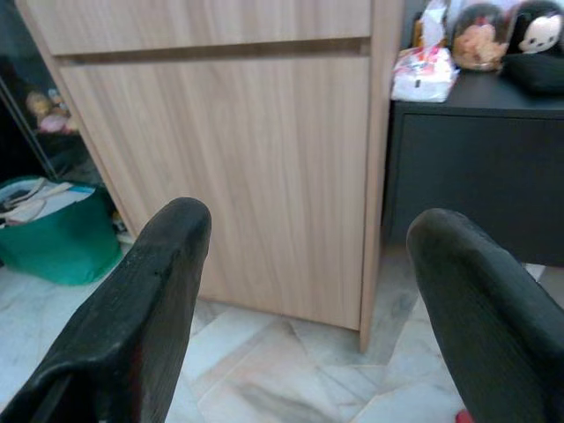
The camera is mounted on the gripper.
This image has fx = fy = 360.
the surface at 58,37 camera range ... 0.586 m
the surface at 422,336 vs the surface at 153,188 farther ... the surface at 422,336
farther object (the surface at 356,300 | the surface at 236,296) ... the surface at 236,296
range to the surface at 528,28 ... 0.762 m
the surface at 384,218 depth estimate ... 0.796 m
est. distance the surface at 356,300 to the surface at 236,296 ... 0.305 m
